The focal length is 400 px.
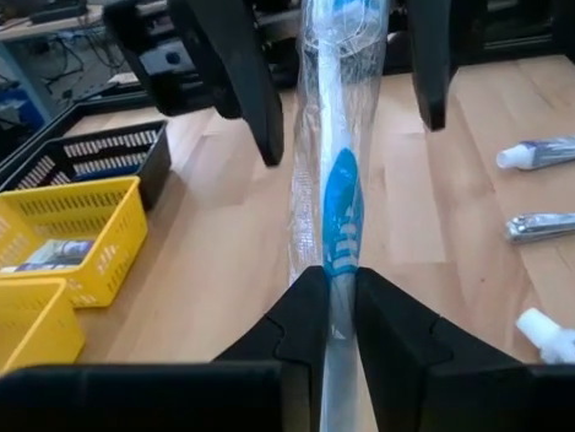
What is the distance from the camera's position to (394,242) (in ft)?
1.031

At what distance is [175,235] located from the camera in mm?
379

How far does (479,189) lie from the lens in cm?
34.1

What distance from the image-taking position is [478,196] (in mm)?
333

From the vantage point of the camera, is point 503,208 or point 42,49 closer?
point 503,208

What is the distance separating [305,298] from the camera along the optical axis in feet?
0.275

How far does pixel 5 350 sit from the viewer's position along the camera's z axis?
30.8 cm

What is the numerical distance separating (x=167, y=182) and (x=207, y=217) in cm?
9.7

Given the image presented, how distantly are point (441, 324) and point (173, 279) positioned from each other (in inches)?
11.54

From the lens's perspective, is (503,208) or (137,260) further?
(137,260)

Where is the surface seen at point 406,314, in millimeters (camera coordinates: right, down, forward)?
(23, 19, 75)

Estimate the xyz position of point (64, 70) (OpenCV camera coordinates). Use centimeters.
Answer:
(-202.7, -132.2, 368.4)

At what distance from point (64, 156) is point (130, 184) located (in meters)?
0.178

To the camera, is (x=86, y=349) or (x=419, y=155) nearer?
(x=86, y=349)

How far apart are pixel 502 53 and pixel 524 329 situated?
442 millimetres

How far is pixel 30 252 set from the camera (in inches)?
15.83

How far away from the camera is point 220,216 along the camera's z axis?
0.387 m

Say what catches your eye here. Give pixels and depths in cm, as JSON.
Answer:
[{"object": "wrapped toothbrush", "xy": [336, 179], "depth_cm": 10.1}]
